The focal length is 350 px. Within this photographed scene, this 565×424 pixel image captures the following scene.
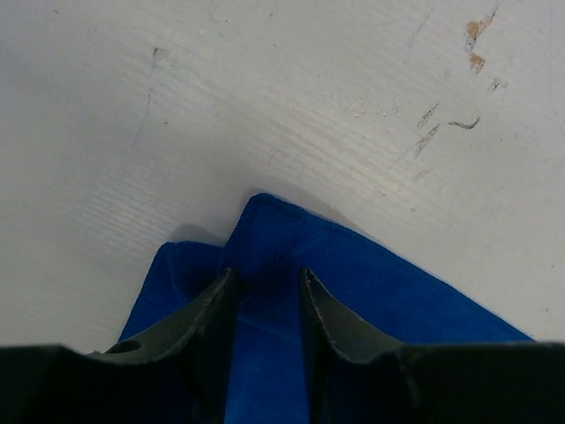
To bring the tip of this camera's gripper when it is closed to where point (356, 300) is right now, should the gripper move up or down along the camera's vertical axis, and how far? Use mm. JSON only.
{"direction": "down", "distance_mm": 20}

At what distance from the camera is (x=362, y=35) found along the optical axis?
14.7 cm

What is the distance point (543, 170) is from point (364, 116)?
0.339 ft

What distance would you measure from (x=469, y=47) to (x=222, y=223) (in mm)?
139

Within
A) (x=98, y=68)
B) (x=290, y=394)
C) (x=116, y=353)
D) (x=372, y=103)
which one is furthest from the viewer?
(x=290, y=394)

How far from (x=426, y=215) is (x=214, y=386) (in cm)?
13.0

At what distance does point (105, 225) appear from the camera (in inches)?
5.92

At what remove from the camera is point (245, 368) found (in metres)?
0.175

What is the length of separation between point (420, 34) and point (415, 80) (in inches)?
0.76

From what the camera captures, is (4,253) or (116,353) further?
(4,253)

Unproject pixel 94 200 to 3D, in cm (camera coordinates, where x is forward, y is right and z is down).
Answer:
(14.7, -8.3, -0.6)

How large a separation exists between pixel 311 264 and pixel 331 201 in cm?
3.2

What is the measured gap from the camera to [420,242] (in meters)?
0.176

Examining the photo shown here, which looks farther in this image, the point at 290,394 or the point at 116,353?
the point at 290,394

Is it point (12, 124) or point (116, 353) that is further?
point (12, 124)

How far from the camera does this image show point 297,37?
0.471ft

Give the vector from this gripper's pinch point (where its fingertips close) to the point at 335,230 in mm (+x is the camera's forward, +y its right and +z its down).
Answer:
(16, 31, -17)

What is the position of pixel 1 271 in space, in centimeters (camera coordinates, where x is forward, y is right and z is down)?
(14.8, -12.5, 2.5)

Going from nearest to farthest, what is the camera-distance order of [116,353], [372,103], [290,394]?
[116,353] → [372,103] → [290,394]

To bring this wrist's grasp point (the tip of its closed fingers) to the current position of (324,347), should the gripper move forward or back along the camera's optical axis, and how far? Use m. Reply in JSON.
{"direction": "back", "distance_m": 0.079}

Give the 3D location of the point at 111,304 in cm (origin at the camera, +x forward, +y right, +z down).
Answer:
(15.9, -8.2, 4.2)

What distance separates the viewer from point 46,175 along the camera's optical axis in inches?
5.57

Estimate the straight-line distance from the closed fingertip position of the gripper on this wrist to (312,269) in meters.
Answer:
0.028

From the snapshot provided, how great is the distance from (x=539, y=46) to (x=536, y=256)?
0.109 metres

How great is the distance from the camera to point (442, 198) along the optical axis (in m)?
0.172

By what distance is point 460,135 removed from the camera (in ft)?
0.543

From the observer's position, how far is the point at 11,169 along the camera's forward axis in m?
0.139
